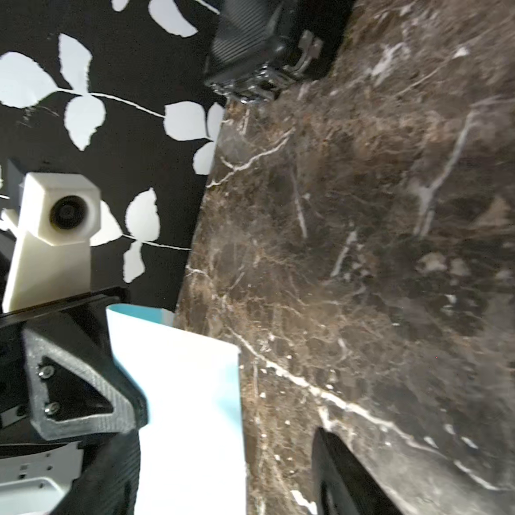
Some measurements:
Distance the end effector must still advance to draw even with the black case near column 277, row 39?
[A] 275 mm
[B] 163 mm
A
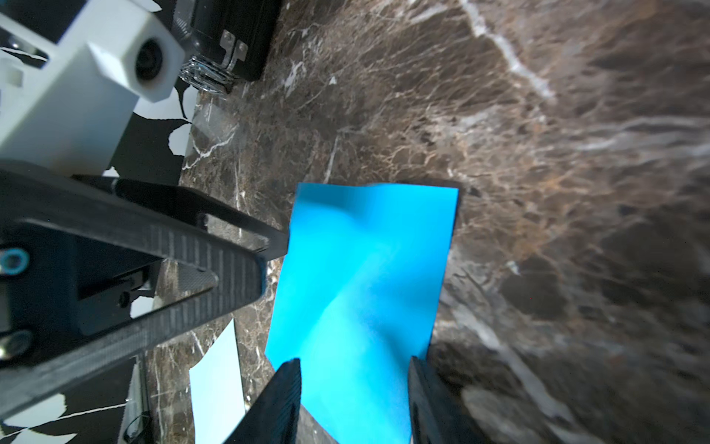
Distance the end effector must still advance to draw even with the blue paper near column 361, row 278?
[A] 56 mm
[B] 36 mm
B
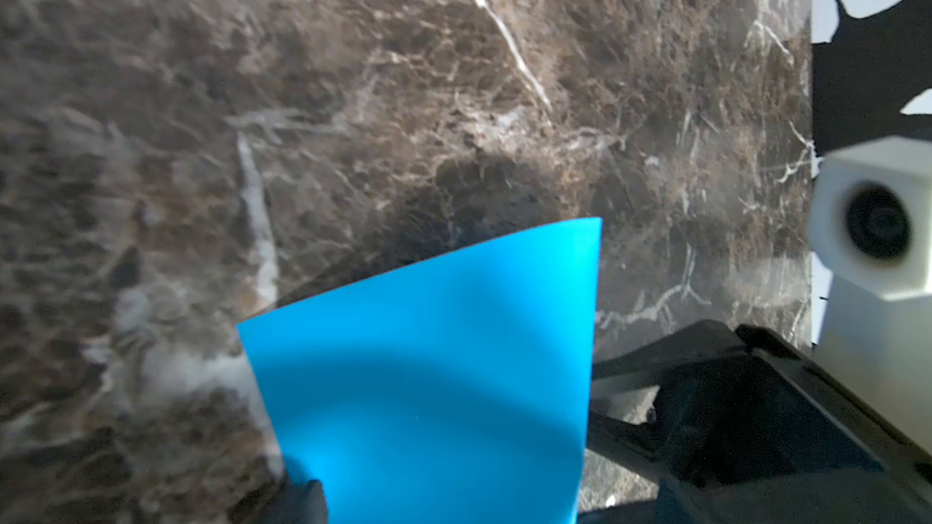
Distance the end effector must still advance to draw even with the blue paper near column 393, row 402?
13 mm
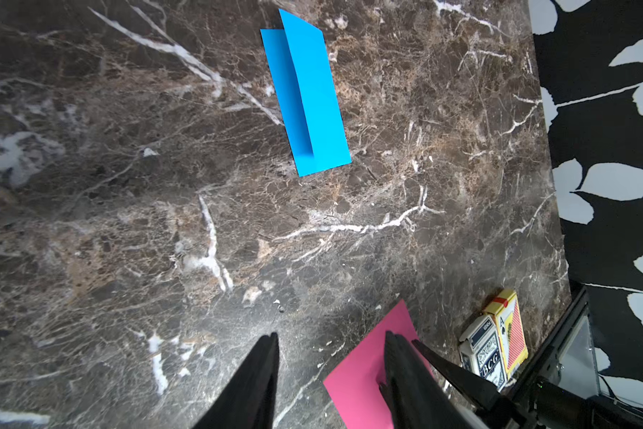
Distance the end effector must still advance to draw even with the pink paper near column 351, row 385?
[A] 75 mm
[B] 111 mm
A
